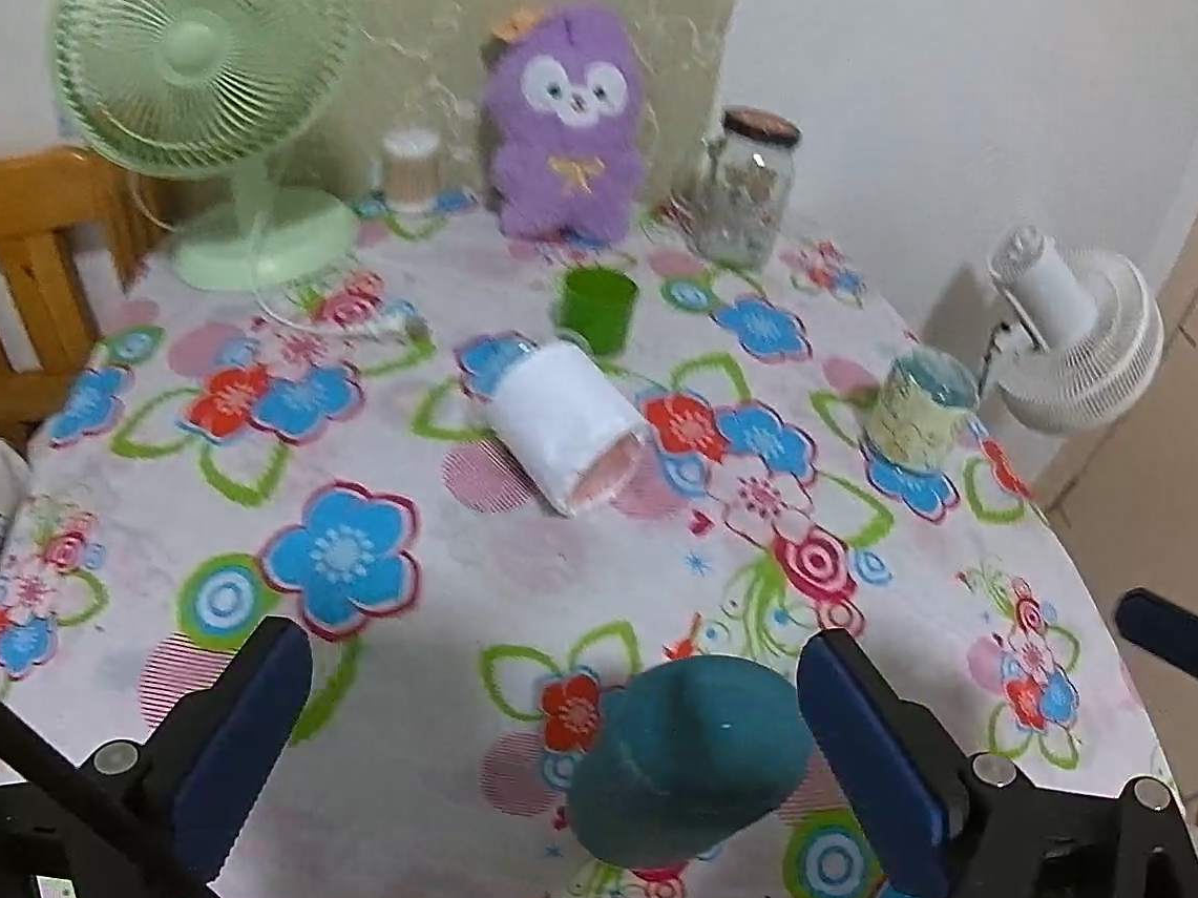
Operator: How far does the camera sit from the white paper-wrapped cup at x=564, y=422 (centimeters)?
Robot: 31.8
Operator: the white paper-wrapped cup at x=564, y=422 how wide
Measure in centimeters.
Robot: 6.2
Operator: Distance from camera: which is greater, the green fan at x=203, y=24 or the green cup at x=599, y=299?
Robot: green cup
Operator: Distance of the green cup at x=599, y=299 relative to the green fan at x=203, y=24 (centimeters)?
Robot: 33.6
